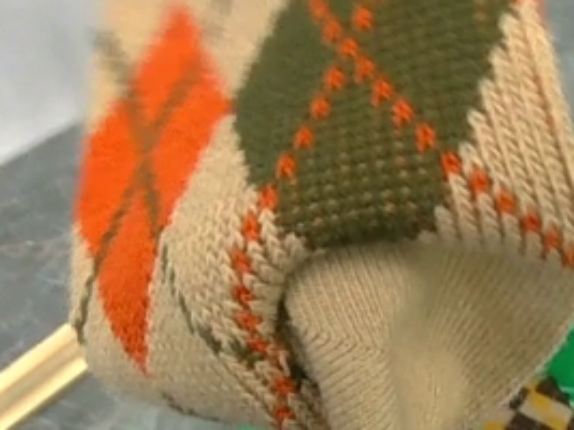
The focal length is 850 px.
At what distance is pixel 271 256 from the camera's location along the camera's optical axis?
89mm

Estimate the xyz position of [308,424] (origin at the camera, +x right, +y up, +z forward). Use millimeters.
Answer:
(3, -26, 102)

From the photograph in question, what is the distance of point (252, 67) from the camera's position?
0.323ft

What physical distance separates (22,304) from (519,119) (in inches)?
21.19

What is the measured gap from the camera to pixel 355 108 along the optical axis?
0.087 meters

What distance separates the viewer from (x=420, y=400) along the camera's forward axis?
10.0cm

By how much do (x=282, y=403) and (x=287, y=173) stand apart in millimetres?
29

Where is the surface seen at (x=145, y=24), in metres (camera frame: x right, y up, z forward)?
(-0.018, 0.024, 0.116)

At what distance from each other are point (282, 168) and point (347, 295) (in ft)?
0.049

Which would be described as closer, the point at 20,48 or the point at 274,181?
the point at 274,181

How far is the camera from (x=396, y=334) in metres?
0.092

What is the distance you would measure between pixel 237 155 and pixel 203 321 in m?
0.019

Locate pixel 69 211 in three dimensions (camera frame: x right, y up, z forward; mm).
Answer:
(-153, 1, 628)

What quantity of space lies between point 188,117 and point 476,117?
38mm

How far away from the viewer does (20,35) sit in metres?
0.653

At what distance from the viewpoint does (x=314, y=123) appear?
0.089m

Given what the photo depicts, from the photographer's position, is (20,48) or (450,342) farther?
(20,48)

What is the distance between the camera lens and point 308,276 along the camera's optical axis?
89 mm

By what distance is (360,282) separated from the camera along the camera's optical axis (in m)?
0.088
